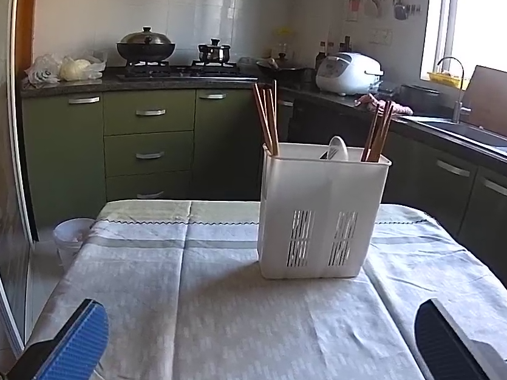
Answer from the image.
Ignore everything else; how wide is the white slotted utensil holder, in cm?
13.9 centimetres
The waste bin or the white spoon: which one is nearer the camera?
the white spoon
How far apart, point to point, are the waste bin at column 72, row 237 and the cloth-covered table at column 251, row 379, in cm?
151.1 centimetres
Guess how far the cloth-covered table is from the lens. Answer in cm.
31.0 centimetres
